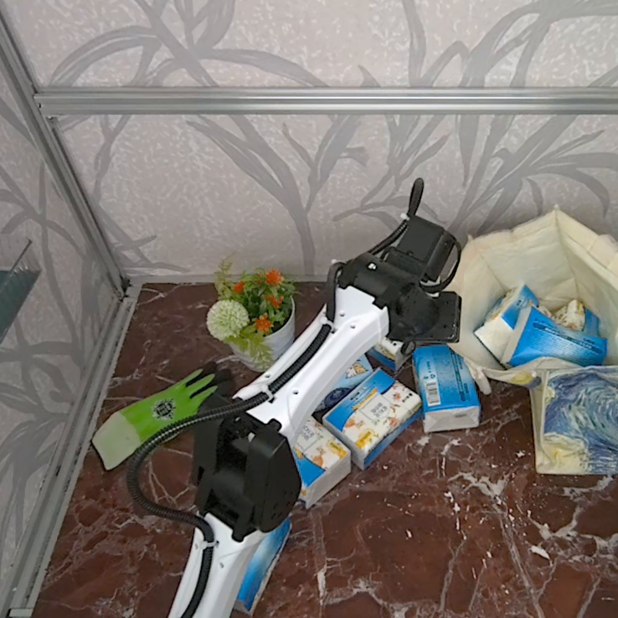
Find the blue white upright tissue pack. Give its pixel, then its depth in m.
(446, 385), 0.974 m
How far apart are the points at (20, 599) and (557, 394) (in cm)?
81.1
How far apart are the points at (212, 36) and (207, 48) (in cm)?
2.3
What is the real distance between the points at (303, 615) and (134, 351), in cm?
57.8
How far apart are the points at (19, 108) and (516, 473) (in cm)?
94.8
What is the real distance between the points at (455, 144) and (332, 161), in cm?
21.4
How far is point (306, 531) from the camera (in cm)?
90.6
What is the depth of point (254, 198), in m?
1.130
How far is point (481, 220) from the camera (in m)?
1.180
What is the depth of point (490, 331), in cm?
99.3
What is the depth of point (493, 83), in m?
0.967
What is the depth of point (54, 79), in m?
0.951
